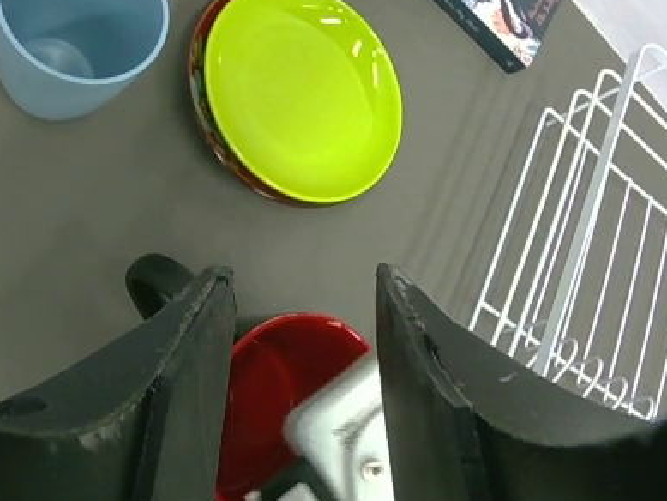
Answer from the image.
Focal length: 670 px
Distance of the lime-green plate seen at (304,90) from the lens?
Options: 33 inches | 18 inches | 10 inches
18 inches
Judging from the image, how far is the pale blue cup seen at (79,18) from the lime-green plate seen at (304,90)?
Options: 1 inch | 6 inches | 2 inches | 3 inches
6 inches
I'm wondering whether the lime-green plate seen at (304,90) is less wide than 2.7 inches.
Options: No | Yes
No
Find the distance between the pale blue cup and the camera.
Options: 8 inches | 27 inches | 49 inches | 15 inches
15 inches
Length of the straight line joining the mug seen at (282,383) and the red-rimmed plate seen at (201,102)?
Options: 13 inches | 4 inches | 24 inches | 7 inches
7 inches
